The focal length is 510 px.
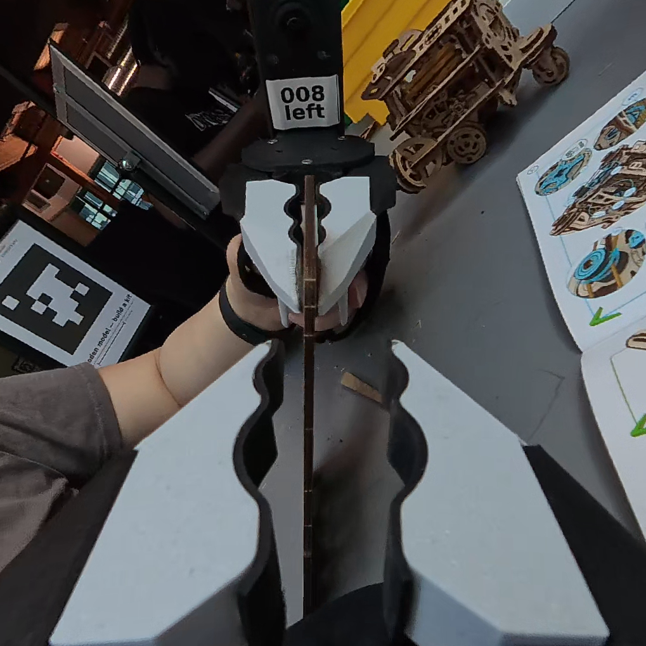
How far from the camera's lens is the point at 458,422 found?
97 mm

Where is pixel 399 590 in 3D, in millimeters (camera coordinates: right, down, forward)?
(11, 39, 68)

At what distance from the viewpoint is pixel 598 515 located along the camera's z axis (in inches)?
2.96

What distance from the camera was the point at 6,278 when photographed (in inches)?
35.22

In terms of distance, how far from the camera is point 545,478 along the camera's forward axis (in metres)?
0.08

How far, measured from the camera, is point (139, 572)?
0.223 ft

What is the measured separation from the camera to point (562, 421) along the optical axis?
172 mm

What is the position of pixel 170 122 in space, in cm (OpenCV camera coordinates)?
(-35.1, -44.7, 128.0)

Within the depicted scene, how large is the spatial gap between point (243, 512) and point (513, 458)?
4.8 centimetres

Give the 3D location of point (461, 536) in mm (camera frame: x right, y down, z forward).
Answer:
(21, 33, 72)

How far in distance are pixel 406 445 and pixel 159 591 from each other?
0.173 feet

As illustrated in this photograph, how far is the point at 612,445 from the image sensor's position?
0.467 feet

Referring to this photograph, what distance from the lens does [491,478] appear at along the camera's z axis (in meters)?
0.08

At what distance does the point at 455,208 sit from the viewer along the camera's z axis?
0.35m
